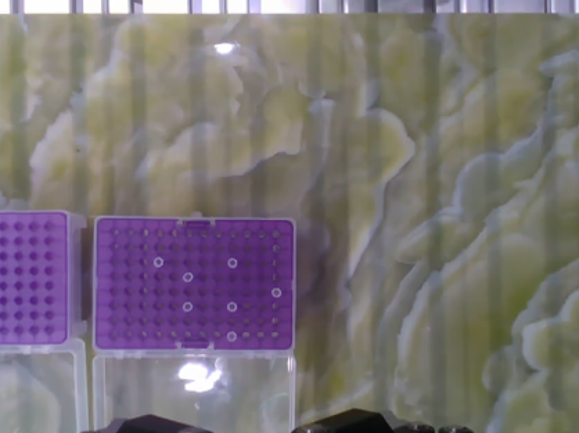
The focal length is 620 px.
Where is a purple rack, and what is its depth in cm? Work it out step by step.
Location: (194, 275)
Endpoints: (96, 283), (294, 283)
Apparent size = 294 - 96 = 198 px
Actual size: about 11.9 cm
Distance = focal length * actual size / apparent size = 620 * 11.9 / 198 = 37.3 cm
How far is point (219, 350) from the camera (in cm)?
37.6
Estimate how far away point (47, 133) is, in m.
0.420
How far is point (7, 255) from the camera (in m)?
0.375
